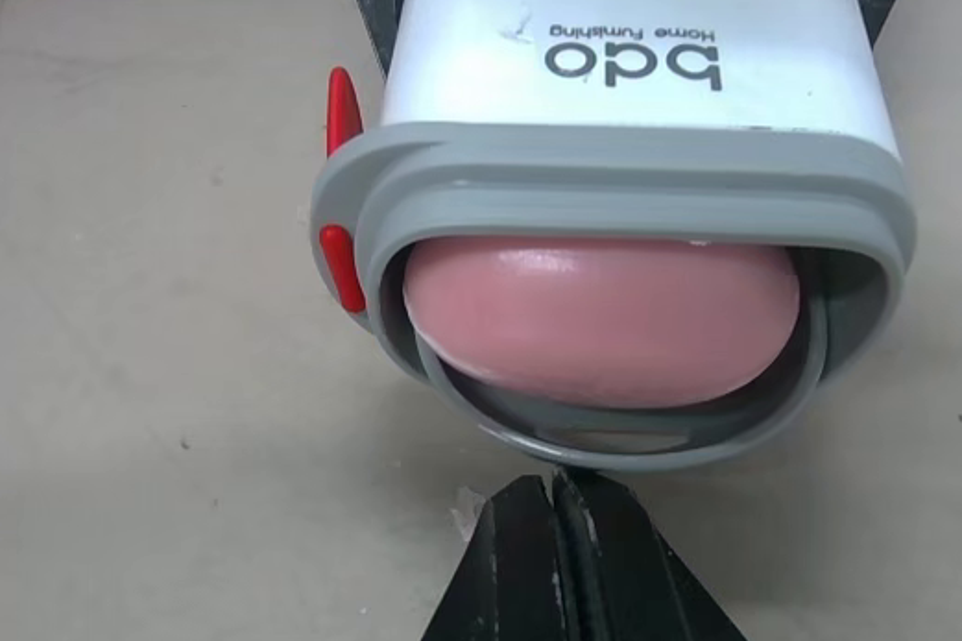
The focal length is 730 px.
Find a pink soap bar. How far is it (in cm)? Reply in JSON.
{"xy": [597, 322], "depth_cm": 7.7}
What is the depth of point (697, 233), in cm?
7.4
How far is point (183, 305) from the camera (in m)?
0.12
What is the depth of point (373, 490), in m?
0.11
